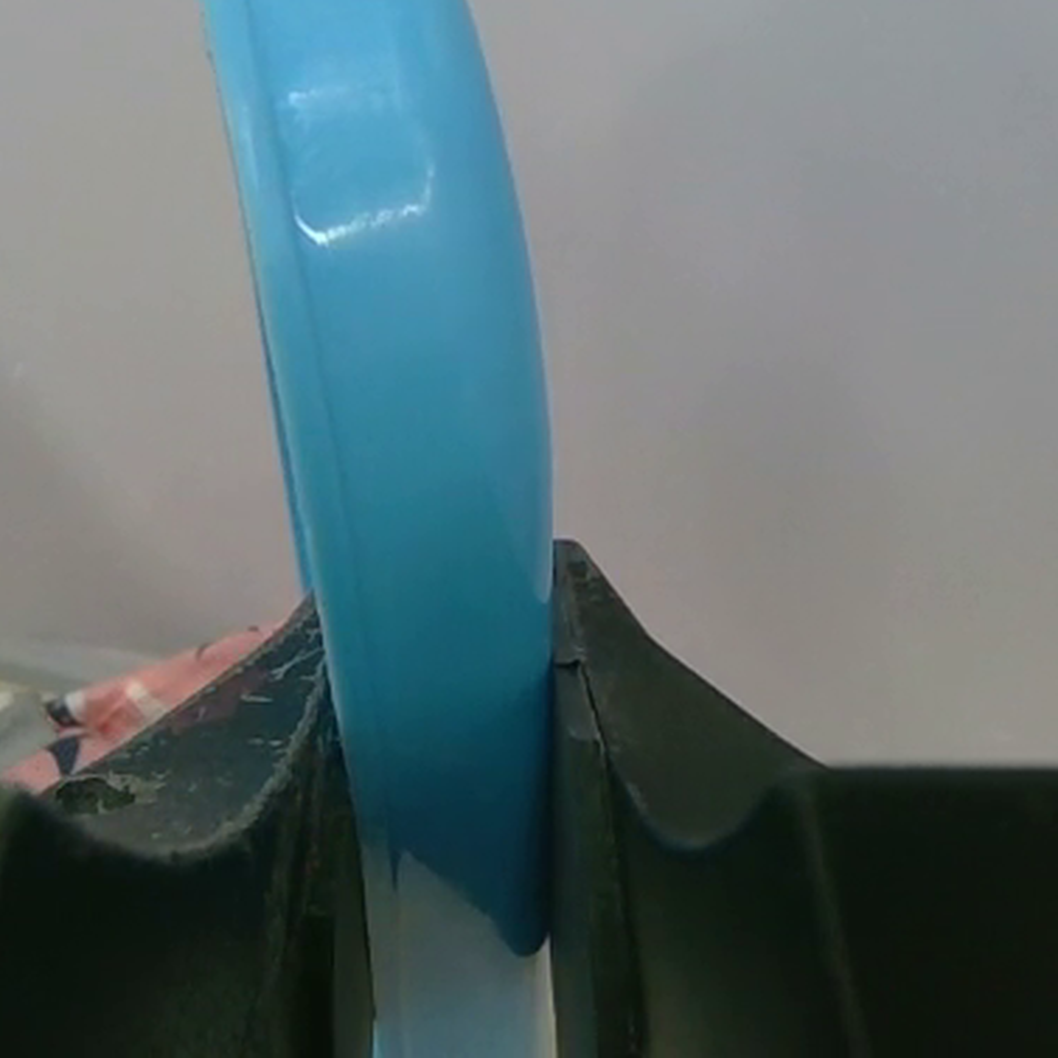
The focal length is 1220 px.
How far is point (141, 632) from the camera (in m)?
0.830
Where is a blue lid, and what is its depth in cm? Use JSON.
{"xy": [346, 54], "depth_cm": 8.7}
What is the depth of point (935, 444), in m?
0.533
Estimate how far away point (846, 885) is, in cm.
3.2
